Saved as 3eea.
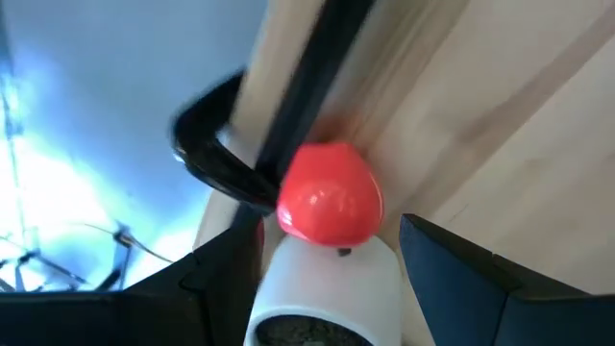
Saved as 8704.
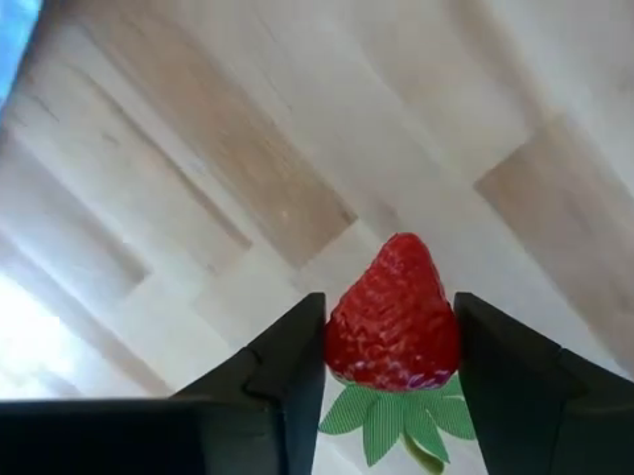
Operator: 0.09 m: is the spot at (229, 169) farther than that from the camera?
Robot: Yep
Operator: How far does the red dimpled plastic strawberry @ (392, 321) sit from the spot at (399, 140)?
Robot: 0.099 m
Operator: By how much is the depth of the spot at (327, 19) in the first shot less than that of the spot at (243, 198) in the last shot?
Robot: 0.047 m
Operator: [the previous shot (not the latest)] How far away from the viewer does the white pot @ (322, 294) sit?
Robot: 0.171 m
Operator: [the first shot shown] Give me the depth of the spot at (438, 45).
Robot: 0.148 m
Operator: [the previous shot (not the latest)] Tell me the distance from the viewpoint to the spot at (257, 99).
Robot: 0.187 m
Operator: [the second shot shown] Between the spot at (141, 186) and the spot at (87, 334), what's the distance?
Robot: 0.085 m
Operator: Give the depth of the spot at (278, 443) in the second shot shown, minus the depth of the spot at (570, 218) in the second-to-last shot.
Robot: -0.118 m
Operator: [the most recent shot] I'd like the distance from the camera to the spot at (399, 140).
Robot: 0.168 m
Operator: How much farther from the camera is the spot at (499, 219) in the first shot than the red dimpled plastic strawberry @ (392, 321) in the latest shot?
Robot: 0.103 m
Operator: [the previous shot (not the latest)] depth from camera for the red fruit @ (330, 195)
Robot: 0.155 m
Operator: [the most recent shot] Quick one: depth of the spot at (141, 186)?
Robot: 0.193 m
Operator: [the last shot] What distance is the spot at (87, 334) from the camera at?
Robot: 0.222 m
